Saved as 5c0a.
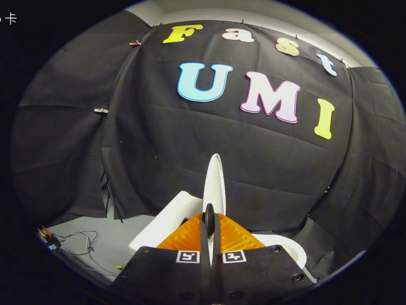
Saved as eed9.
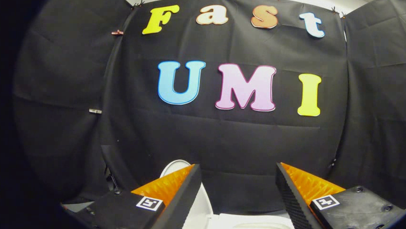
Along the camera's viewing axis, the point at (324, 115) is 78 cm out.
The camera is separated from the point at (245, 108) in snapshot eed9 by 92 cm.
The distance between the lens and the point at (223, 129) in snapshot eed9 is 96 cm.
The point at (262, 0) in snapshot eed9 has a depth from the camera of 84 cm.
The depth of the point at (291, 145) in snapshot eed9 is 85 cm.
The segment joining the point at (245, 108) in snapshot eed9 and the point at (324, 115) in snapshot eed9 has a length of 56 cm.
